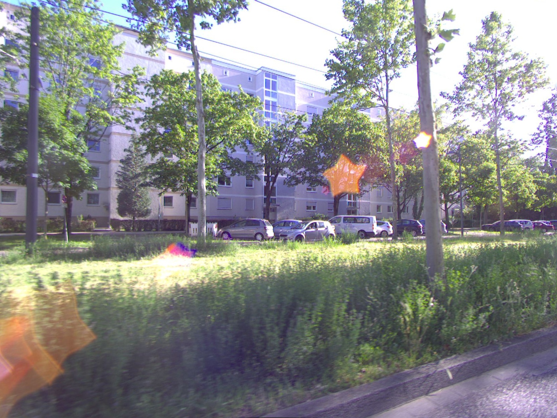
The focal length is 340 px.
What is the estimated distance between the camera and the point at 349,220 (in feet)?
97.7

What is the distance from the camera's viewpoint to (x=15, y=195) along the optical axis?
106 feet

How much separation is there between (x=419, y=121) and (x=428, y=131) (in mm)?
172

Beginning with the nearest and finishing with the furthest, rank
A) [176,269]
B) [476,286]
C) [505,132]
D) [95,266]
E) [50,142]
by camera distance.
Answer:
[476,286], [176,269], [95,266], [50,142], [505,132]

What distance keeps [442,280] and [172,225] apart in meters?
31.7

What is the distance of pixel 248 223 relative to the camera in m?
24.5

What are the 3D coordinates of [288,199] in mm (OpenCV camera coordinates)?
(1327, -1328, 47297)

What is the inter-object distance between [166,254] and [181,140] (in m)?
13.0

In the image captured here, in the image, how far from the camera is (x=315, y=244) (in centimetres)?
1504

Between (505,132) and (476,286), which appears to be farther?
(505,132)

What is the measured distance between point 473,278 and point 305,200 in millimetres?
46302

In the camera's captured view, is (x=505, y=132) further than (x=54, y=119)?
Yes

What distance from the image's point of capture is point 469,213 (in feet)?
217

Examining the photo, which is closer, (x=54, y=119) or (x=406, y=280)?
(x=406, y=280)

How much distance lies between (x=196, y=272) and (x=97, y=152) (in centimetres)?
3402

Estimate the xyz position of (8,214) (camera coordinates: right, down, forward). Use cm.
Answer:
(-2537, 51, 3200)

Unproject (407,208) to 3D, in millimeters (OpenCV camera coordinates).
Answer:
(23958, -32, 63973)

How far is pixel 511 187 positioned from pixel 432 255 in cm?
5262

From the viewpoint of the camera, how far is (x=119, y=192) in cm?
3248

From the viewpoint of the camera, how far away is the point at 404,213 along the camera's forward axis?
208ft

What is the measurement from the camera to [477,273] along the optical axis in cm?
497

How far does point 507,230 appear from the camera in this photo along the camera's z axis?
26.3 metres

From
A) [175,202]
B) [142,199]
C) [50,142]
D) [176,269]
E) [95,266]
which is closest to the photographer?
[176,269]
